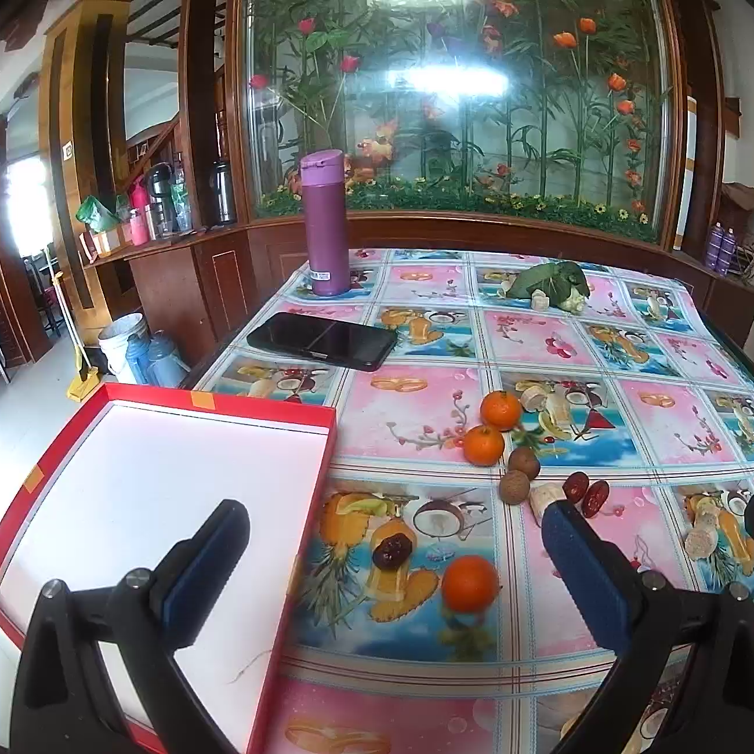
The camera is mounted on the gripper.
**Stretching a string straight from the camera to each, which of the black phone or the small orange fruit seen at (485,446) needs more string?**
The black phone.

**Of the purple flask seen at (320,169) and the small orange fruit seen at (485,446), is the small orange fruit seen at (485,446) the one that isn't nearer the camera?**
No.

**Which way, right or left in the camera view, would the small orange fruit seen at (485,446) need to slide to close the horizontal gap with the purple flask?**
Left.

**Packing a shelf left to right in the order shown in the photo, does the small orange fruit seen at (485,446) go in before or after the black phone?**
After.

